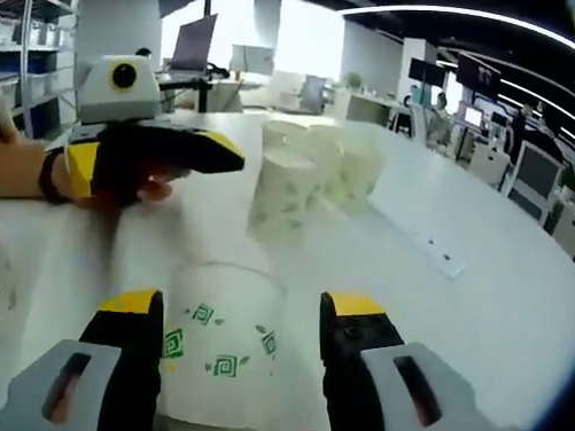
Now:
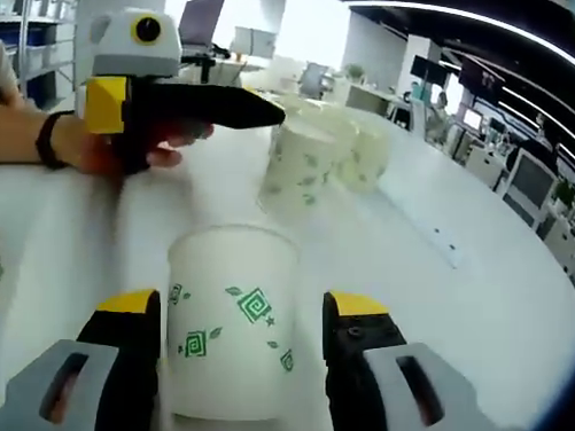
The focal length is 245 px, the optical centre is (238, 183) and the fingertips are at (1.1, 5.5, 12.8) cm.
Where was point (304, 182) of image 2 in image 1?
[287, 209]
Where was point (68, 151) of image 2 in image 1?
[67, 188]
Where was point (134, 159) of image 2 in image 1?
[126, 195]
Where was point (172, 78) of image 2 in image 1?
[153, 119]
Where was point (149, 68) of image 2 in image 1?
[130, 112]
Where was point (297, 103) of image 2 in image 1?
[284, 128]
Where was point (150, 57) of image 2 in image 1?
[130, 102]
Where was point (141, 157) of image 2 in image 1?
[132, 193]
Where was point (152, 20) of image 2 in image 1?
[127, 65]
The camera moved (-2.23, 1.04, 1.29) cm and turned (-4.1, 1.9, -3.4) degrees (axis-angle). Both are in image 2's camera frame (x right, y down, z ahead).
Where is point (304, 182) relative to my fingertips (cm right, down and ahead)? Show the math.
Same point in image 1: (287, 209)
Lens distortion: small
Corrected for the turn = (287, 209) rotated by (4.1, -1.9, 3.4) degrees = (277, 194)
Shift in x = 277 - 304 = -27 px
Pixels from centre = 277 - 238 = 39 px
Depth = (focal length * move right - pixels from centre * move ahead) / shift = (245 * (-2.23) - 39 * 1.29) / (-27) = (-546.35 - 50.31) / (-27) = -596.66 / (-27) = 22.1 cm
Right of the camera = (x - centre x) * depth / focal length = (304 - 238) * 22.1 / 245 = 6.0 cm
Down from the camera = (y - centre y) * depth / focal length = (182 - 183) * 22.1 / 245 = -0.1 cm
From the fingertips = (right, down, depth) - fingertips = (6.0, -0.1, 22.1) - (1.1, 5.5, 12.8) = (4.9, -5.6, 9.3) cm
Between the fingers? no
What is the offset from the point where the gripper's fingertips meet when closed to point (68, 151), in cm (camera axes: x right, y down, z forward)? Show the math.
Same point in image 1: (67, 188)
Lens distortion: too large to triangulate
Estimated depth ≈ 22.9 cm
Right of the camera ≈ -19.5 cm
Down from the camera ≈ -3.7 cm
From the fingertips = (right, down, depth) - fingertips = (-19.5, -3.7, 22.9) - (1.1, 5.5, 12.8) = (-20.6, -9.2, 10.1) cm
Between the fingers? no
